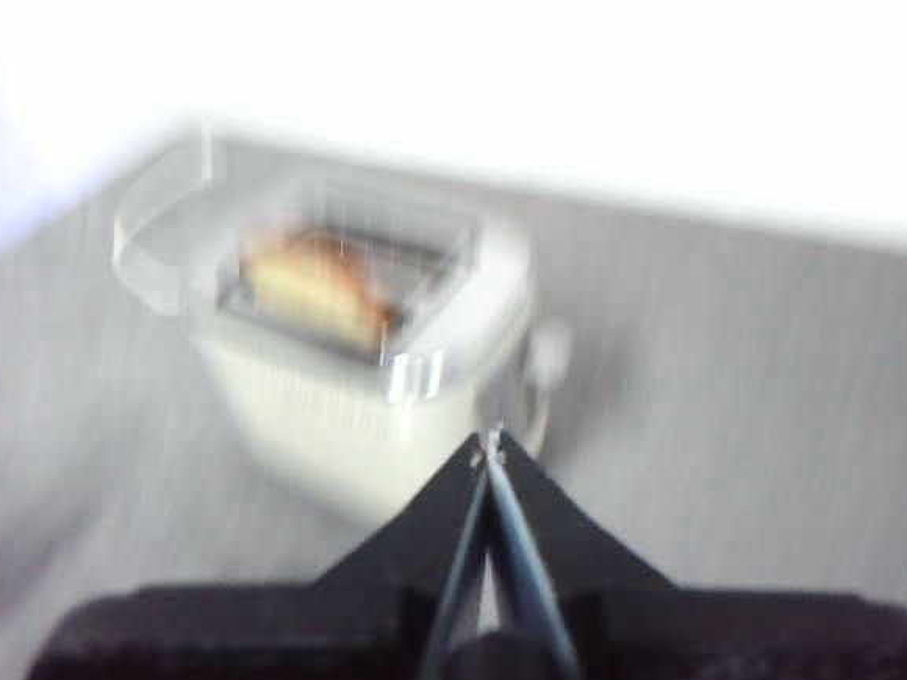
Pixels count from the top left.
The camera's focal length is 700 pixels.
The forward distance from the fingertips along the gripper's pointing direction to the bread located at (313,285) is 33.0 cm.
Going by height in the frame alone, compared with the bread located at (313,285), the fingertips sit lower.
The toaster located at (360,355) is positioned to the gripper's left.
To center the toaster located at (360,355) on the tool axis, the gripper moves 8.0 cm left and 11.1 cm down.
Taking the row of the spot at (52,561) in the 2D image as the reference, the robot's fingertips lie above it.
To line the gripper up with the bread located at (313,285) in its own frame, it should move 11.5 cm left and 7.7 cm down.
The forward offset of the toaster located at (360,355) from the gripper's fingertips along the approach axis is 29.4 cm.
